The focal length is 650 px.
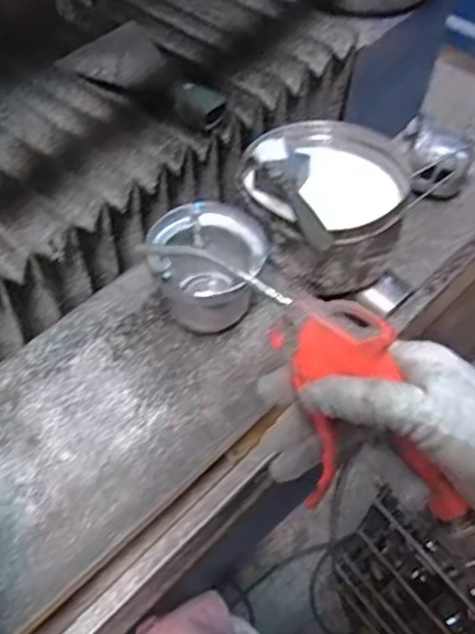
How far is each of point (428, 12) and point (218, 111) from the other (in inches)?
13.99

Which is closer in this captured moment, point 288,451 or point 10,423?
point 288,451

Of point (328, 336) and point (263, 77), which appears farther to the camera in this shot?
point (263, 77)

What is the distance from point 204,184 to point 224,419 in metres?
0.232

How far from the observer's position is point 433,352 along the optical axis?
0.326 m

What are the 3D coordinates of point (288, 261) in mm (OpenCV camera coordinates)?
(44, -49, 572)

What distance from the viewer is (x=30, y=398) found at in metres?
0.505

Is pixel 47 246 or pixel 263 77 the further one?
pixel 263 77

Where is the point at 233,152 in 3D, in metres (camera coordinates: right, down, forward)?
(-0.005, -0.153, 0.608)

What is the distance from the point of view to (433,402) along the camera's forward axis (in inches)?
11.88

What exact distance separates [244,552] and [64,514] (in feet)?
2.268

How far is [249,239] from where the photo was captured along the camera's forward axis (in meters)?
0.518

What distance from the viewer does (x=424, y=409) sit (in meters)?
0.300

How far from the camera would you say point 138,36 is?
652 millimetres

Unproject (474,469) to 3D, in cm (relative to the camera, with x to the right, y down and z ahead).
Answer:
(10.7, 7.0, 30.1)

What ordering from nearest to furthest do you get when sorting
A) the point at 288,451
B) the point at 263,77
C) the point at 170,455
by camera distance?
the point at 288,451 → the point at 170,455 → the point at 263,77

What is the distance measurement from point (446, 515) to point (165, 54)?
49.8cm

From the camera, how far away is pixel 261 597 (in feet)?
3.465

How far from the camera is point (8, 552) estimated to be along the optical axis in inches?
17.15

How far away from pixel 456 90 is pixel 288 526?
725 mm

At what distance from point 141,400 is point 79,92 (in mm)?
307

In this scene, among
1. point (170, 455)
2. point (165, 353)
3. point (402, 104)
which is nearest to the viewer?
point (170, 455)

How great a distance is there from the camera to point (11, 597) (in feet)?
1.375
